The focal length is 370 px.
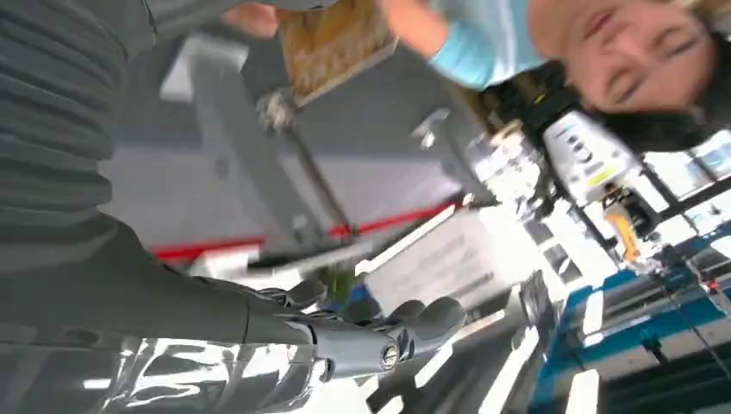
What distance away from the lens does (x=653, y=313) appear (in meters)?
3.545

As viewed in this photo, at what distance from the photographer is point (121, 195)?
2063 millimetres

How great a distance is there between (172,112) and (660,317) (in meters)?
4.354

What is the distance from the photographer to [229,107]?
58.34 inches

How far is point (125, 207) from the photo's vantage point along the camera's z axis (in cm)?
217.1

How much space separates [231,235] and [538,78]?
265.6 centimetres

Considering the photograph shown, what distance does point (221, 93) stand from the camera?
148.8 cm

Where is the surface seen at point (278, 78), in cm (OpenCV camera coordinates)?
(-45.3, -67.9, 191.5)

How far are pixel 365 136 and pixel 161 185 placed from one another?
1.542 m

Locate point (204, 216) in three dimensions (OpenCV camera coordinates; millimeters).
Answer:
(-1192, 46, 2751)

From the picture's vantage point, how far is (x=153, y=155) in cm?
194.5

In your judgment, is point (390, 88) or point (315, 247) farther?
point (390, 88)

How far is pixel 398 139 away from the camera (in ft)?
11.306

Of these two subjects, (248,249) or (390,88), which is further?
(390,88)

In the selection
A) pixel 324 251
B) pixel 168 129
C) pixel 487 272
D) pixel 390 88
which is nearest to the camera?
pixel 324 251

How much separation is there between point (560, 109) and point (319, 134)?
154.5cm

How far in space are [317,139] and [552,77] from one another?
5.080 feet

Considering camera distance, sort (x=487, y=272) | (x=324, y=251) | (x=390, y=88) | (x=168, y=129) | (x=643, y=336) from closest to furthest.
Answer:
(x=324, y=251)
(x=168, y=129)
(x=390, y=88)
(x=643, y=336)
(x=487, y=272)

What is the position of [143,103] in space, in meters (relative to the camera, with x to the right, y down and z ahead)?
(-0.990, -0.472, 1.647)

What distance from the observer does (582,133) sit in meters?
1.595

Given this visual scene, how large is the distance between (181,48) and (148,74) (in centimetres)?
18.8

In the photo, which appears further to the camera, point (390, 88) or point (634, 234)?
point (390, 88)

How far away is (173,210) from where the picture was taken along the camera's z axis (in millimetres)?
2472
